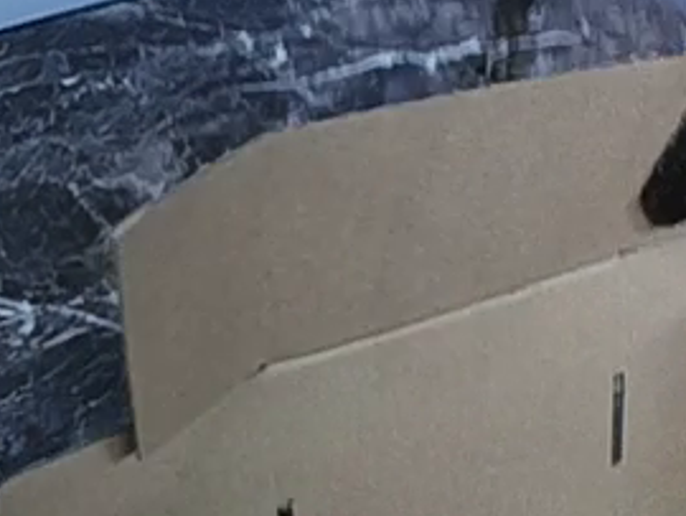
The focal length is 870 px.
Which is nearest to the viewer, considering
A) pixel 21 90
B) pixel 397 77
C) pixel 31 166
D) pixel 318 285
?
pixel 318 285

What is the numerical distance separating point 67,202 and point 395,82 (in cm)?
21.8

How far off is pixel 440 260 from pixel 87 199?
0.256m

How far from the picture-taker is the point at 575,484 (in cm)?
24.8

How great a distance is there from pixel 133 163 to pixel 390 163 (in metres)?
0.278

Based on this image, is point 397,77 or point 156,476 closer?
point 156,476

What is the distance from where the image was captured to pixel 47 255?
377 mm

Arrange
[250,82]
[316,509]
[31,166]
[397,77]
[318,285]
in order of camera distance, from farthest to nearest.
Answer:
[397,77] > [250,82] > [31,166] > [316,509] > [318,285]

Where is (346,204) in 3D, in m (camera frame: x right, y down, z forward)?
(0.001, -0.011, 0.179)

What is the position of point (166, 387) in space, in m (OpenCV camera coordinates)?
(-0.036, 0.027, 0.175)

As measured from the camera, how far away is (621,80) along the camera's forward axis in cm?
19.8

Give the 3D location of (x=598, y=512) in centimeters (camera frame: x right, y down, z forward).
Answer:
(8.1, 7.7, 25.6)

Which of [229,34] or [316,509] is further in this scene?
[229,34]

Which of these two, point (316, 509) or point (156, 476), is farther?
point (316, 509)

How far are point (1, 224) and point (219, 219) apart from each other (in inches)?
10.20

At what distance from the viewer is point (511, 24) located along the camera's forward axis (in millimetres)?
605

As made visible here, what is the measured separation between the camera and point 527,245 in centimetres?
21.0

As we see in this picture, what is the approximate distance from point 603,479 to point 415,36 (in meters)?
0.378

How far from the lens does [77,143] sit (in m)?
0.436

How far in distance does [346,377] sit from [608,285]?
7.8 centimetres

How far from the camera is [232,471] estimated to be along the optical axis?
19.2 centimetres

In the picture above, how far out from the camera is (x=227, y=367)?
7.22 inches

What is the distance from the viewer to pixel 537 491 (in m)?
0.242
